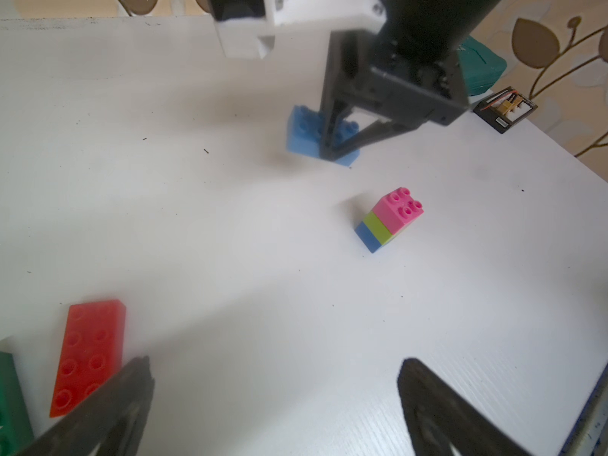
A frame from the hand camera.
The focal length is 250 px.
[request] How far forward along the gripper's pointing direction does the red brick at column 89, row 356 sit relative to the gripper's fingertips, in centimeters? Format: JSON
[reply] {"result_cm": 5.2}
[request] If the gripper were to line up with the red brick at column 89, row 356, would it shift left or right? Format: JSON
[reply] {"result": "left"}
